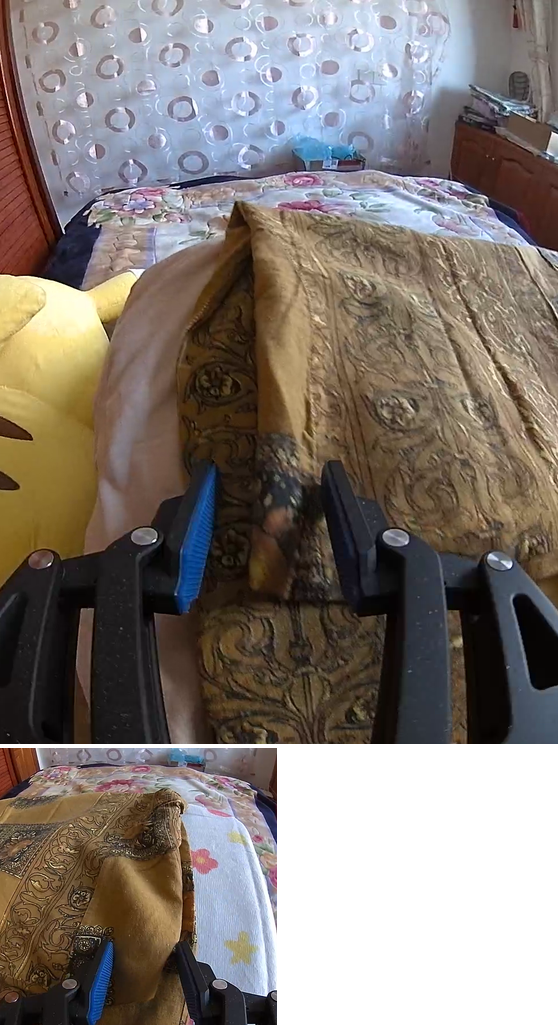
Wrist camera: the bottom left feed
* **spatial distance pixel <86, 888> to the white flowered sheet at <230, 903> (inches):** 4.6
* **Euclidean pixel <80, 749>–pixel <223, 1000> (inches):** 84.7
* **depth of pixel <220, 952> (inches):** 5.2
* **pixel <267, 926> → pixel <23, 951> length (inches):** 7.7
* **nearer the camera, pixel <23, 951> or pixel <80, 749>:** pixel <23, 951>
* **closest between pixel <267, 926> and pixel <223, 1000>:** pixel <223, 1000>
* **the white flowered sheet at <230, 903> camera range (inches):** 6.3
